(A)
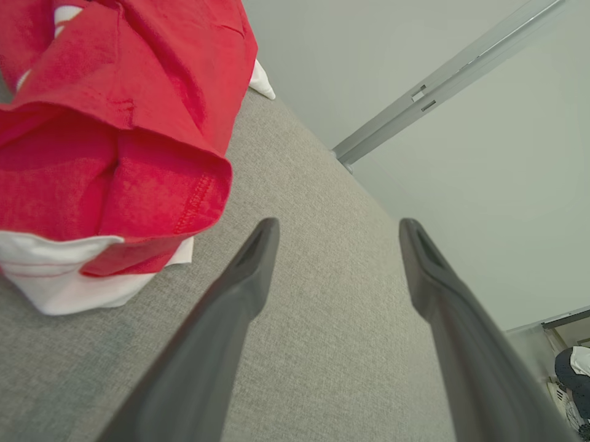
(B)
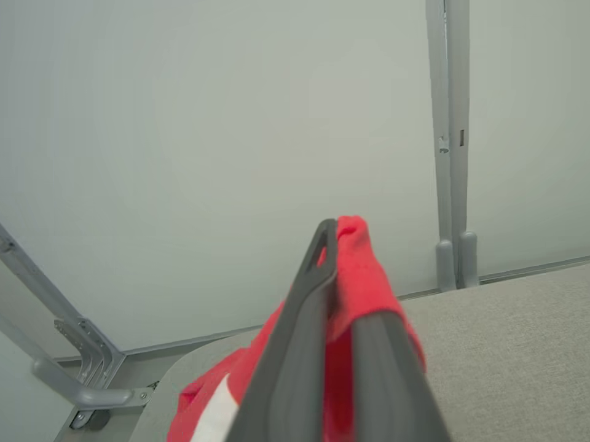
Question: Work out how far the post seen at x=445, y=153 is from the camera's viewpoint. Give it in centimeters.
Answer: 57.2 cm

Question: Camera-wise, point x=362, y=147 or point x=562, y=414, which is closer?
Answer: Point x=562, y=414

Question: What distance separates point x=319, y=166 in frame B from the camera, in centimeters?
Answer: 59.9 cm

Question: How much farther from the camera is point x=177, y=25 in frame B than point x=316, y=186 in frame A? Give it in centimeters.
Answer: 15.2 cm

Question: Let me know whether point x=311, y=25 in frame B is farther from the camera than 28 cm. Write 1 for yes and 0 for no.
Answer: 1

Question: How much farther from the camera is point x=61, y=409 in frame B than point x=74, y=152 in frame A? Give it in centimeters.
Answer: 63.4 cm

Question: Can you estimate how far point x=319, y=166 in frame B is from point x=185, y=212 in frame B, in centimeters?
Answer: 31.0 cm

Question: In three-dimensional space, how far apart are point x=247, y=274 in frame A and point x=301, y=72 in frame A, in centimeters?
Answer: 66.2 cm

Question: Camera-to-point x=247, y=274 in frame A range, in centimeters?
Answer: 8.1 cm

